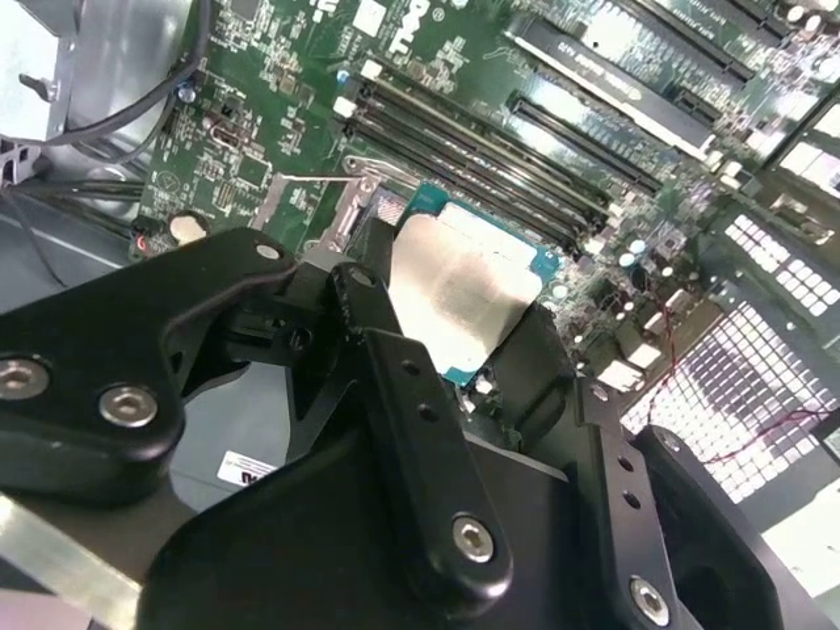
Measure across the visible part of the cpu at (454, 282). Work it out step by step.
True size ≈ 4.3 cm
Opposite edges: (394, 240), (515, 326)
Apparent size = √((515 − 394)² + (326 − 240)²) = 148 px
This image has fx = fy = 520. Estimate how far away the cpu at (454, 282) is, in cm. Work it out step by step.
Distance = focal length × true size ÷ apparent size = 520 × 4.3 ÷ 148 = 15.1 cm
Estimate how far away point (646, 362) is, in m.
0.31
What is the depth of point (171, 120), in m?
0.27
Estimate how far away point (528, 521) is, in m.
0.08
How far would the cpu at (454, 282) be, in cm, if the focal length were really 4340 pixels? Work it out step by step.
Distance = focal length × true size ÷ apparent size = 4340 × 4.3 ÷ 148 = 126.1 cm
